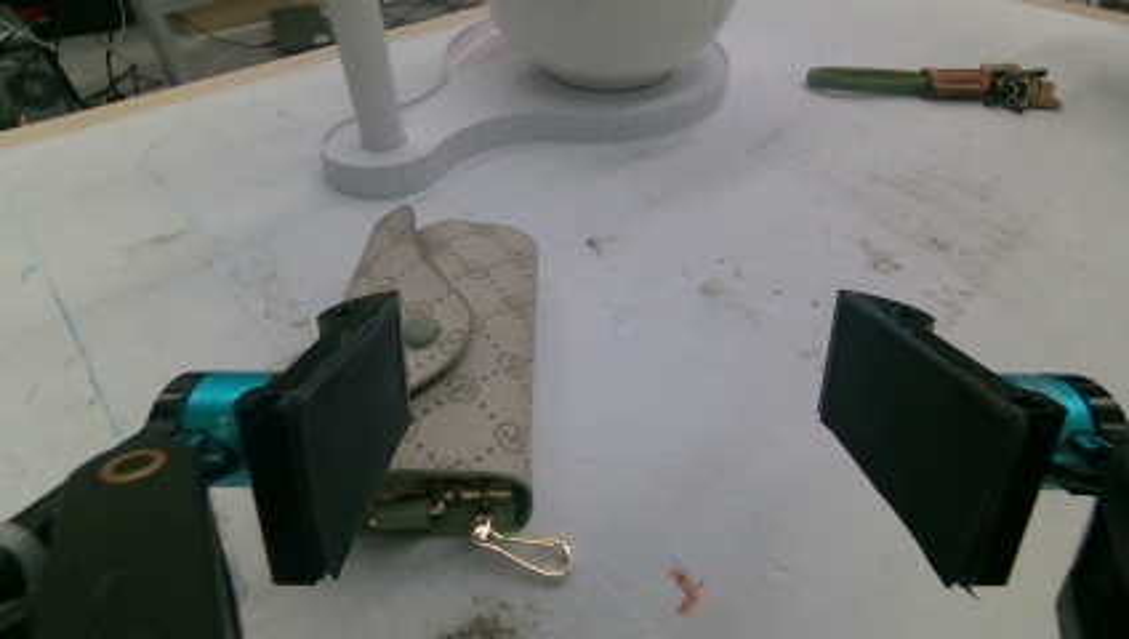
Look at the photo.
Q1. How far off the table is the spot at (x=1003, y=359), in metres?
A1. approximately 0.00m

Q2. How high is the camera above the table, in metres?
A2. approximately 0.14m

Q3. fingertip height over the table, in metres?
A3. approximately 0.06m

